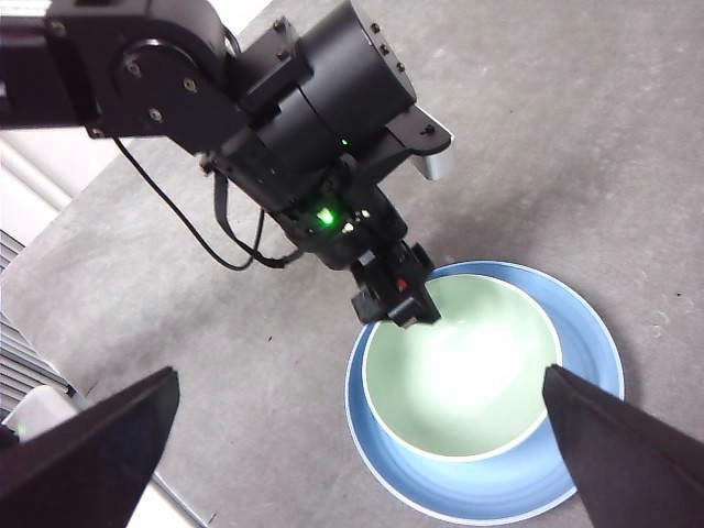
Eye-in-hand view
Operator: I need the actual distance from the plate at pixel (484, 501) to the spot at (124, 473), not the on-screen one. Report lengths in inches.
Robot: ~11.3 inches
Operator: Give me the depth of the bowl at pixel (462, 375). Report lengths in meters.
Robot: ~0.389 meters
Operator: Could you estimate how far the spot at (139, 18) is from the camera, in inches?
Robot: ~8.1 inches
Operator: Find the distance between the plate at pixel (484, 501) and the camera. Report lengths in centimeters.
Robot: ~32.9 centimeters
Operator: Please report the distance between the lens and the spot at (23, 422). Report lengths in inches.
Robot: ~20.6 inches
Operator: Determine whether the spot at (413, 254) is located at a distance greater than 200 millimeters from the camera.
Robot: yes
